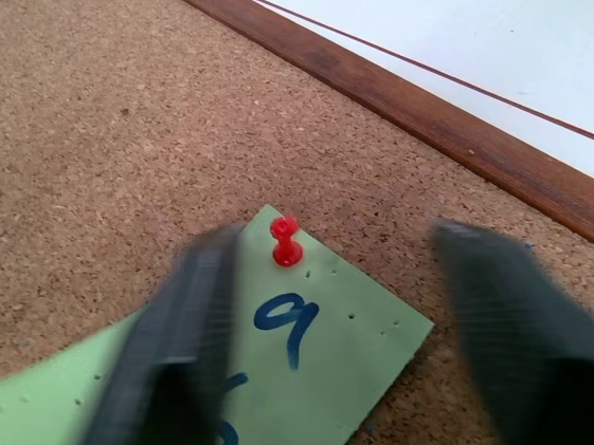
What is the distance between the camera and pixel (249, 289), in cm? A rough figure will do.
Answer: about 10 cm
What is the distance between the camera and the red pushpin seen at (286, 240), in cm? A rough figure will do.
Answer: about 10 cm
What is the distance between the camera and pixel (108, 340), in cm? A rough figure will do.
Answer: about 9 cm
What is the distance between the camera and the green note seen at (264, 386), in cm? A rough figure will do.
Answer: about 9 cm
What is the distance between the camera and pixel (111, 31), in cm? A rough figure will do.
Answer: about 17 cm
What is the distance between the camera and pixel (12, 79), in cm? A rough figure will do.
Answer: about 15 cm
